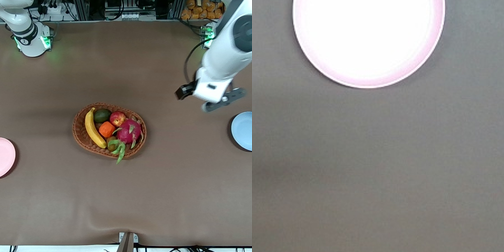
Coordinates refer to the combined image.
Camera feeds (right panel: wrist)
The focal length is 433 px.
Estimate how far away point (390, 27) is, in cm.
57.1
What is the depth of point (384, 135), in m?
0.619
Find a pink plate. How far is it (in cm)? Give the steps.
Position in the image: (369, 8)
Edges: (292, 10), (445, 10)
Span in the image = 445 - 292 = 153 px
Physical span ≈ 19.8 cm
Distance from the camera = focal length × physical span / span in the image = 433 × 19.8 / 153 = 56.0 cm
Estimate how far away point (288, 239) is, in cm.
66.2
